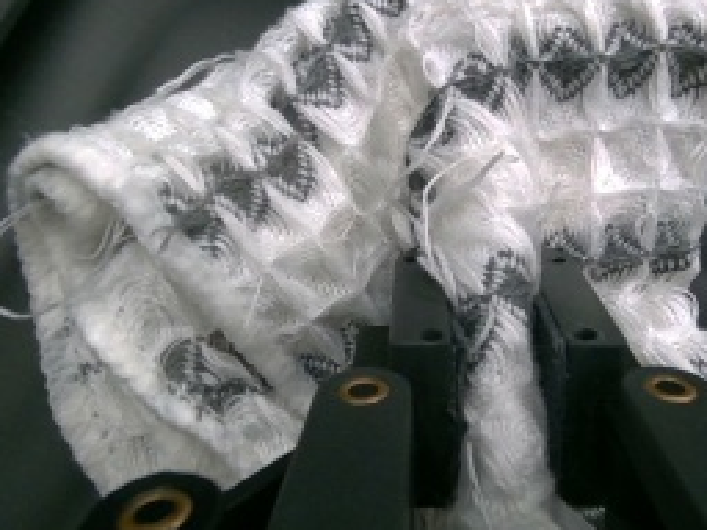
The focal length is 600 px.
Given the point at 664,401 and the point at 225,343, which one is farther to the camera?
the point at 225,343

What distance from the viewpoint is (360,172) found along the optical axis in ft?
0.361

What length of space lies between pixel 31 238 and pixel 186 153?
0.110ft

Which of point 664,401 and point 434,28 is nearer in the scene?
point 664,401

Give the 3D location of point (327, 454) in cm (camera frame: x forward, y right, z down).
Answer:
(6.1, -0.2, 1.9)

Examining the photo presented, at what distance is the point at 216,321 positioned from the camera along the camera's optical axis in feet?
0.343

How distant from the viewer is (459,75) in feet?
0.322

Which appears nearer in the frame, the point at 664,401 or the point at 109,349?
the point at 664,401

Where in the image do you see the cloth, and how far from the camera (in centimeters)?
[302, 180], 10.9 centimeters

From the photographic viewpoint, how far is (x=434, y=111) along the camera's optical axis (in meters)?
0.096

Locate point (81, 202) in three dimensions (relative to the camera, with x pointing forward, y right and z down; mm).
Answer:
(109, -46, -11)

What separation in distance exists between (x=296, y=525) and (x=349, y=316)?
60 millimetres

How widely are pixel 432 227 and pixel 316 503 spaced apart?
0.050 metres

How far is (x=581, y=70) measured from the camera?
100mm

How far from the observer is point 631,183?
0.352 ft

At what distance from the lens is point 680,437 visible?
0.191ft

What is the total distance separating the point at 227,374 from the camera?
0.357 ft

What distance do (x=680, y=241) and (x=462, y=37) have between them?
0.059 metres
